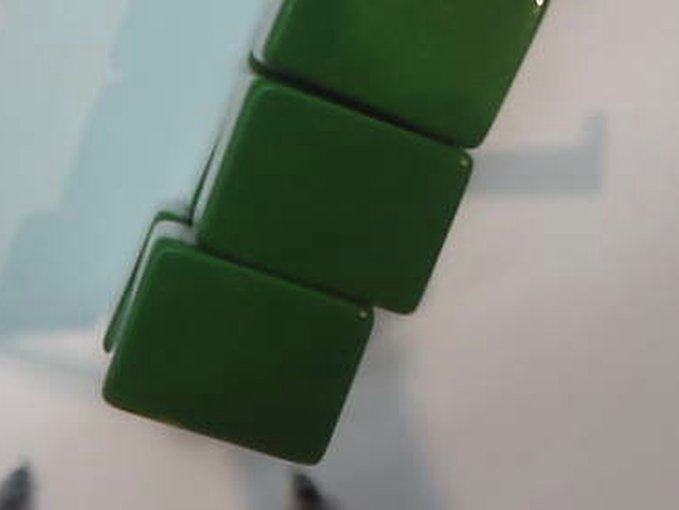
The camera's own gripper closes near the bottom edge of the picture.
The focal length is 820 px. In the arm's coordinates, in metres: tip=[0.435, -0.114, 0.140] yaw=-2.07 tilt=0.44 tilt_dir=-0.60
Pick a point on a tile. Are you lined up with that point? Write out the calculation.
Tile: at (408, 20)
Going straight down, the gripper lands at: (173, 361)
Offset right in the picture ≈ 0.040 m
Offset up in the picture ≈ 0.063 m
Picture right, in the arm's axes = (cos(yaw), sin(yaw)) = (cos(-2.07), sin(-2.07)) = (-0.479, -0.878)
Picture up, in the arm's axes = (-sin(yaw), cos(yaw)) = (0.878, -0.479)
Move = offset right × picture right + offset up × picture up = 0.040 × (-0.479, -0.878) + 0.063 × (0.878, -0.479) = (0.036, -0.065) m
Goal = tip + move = (0.435, -0.114) + (0.036, -0.065) = (0.471, -0.179) m
Distance to move = √(0.036² + (-0.065)²) = 0.074 m
Lined up (within 0.02 m)? 0.074 ≥ 0.02, so no
